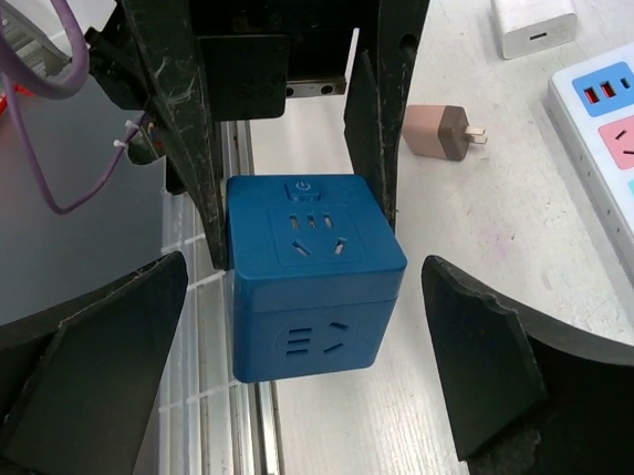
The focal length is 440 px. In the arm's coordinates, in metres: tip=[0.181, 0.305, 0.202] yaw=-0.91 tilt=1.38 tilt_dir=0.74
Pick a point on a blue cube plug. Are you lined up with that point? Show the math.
Blue cube plug: at (318, 259)
Spot straight below the gripper: (304, 263)
Error right in the picture ≈ 0.007 m
Error up in the picture ≈ -0.001 m
Picture right, in the arm's axes = (cos(yaw), sin(yaw)) = (cos(-0.91), sin(-0.91)) = (0.614, -0.790)
Picture up, in the arm's axes = (-sin(yaw), cos(yaw)) = (0.790, 0.614)
Move = error right × picture right + error up × picture up = 0.007 × (0.614, -0.790) + (-0.001) × (0.790, 0.614) = (0.004, -0.006) m
New position = tip + move = (0.181, 0.305) + (0.004, -0.006) = (0.185, 0.299) m
Length of the move = √(0.004² + (-0.006)²) = 0.007 m
Lined up (within 0.02 m)? 0.007 < 0.02, so yes
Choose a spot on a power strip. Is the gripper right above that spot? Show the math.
Power strip: at (613, 101)
Spot straight below the gripper: (304, 263)
Error right in the picture ≈ 0.150 m
Error up in the picture ≈ 0.142 m
Picture right, in the arm's axes = (cos(yaw), sin(yaw)) = (cos(-0.91), sin(-0.91)) = (0.614, -0.790)
Picture up, in the arm's axes = (-sin(yaw), cos(yaw)) = (0.790, 0.614)
Move = error right × picture right + error up × picture up = 0.150 × (0.614, -0.790) + 0.142 × (0.790, 0.614) = (0.204, -0.031) m
New position = tip + move = (0.181, 0.305) + (0.204, -0.031) = (0.385, 0.274) m
Length of the move = √(0.204² + (-0.031)²) = 0.206 m
Lined up (within 0.02 m)? 0.206 ≥ 0.02, so no
